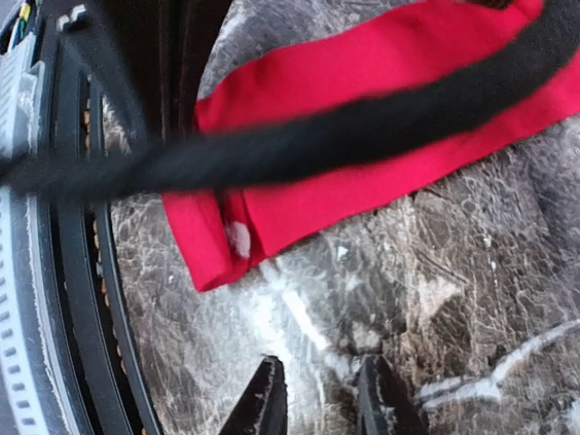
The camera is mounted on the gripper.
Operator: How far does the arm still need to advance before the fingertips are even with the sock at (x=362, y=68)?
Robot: Around 9.6 centimetres
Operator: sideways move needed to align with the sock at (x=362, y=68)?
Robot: Right: 1.5 centimetres
